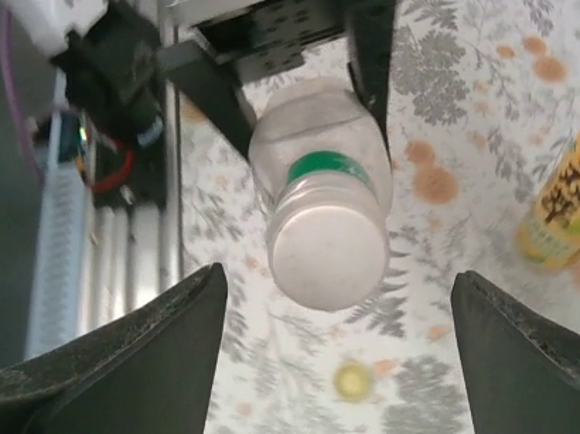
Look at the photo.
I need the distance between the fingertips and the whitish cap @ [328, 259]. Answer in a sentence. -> It's 2.9 cm.
